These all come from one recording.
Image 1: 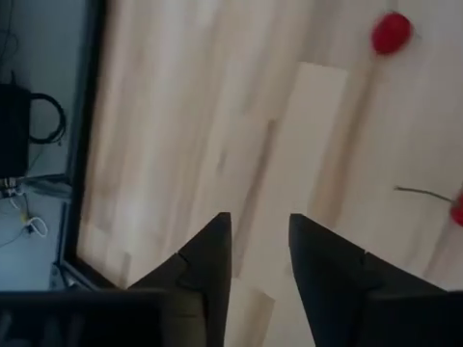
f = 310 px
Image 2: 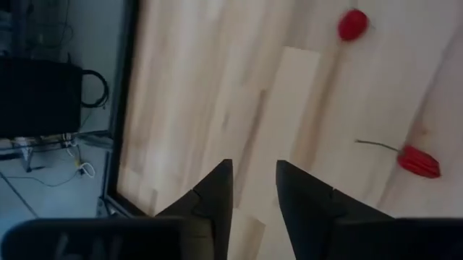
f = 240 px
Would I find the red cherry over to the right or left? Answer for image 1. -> right
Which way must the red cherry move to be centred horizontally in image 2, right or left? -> left
